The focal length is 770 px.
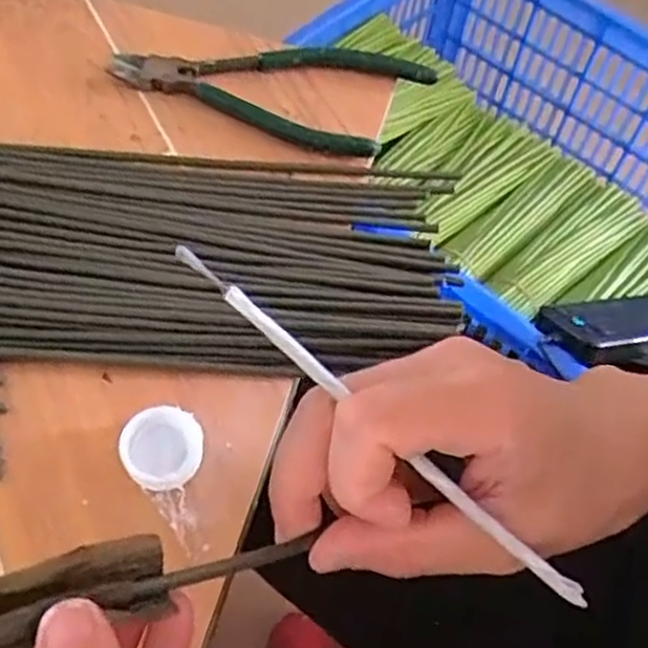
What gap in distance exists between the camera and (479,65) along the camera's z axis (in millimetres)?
1077

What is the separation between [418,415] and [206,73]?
0.958 feet

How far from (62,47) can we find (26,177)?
0.103 metres

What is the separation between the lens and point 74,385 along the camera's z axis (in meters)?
0.334

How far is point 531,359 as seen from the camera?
2.266ft

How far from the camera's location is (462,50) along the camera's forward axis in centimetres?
107.9

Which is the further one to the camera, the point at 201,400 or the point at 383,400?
the point at 201,400

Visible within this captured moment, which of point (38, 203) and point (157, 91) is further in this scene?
point (157, 91)

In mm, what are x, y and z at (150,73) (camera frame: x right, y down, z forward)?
(-96, -139, 422)

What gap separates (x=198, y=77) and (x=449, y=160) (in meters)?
0.489

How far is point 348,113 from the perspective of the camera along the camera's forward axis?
429mm

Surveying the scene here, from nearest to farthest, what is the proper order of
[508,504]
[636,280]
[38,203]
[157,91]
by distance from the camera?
[508,504] → [38,203] → [157,91] → [636,280]

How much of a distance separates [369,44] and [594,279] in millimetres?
399

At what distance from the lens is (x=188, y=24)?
45.1 centimetres

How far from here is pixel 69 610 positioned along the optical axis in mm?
176

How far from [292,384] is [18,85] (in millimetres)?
233

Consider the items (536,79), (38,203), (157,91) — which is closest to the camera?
(38,203)

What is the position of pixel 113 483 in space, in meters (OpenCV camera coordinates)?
(-0.086, 0.065, 0.316)

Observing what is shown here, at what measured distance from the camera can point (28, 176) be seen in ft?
1.249

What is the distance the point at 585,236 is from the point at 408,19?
39.4 cm

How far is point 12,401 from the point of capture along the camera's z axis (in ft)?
1.072

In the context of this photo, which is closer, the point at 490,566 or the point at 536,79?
the point at 490,566

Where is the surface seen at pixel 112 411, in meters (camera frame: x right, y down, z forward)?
(-0.091, 0.037, 0.331)
